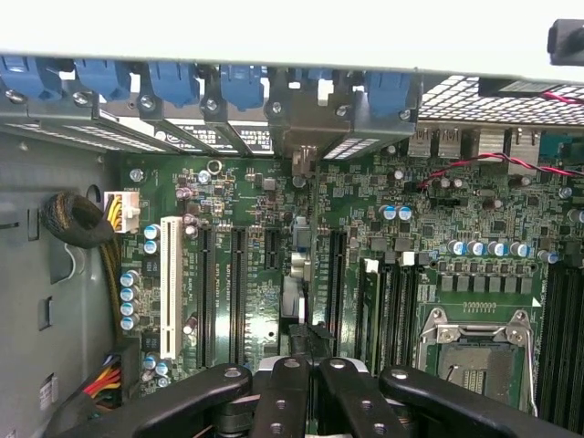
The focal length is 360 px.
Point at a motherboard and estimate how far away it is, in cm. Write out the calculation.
Position in the image: (422, 273)
Opposite edges: (122, 261), (548, 280)
Size in pixels = √((548 − 122)² + (280 − 261)²) = 426 px
Physical size ≈ 27.4 cm
Distance from the camera = focal length × physical size ÷ size in pixels = 360 × 27.4 ÷ 426 = 23.2 cm
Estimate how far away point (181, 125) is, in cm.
12.7
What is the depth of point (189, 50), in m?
0.071
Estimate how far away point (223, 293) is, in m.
0.227
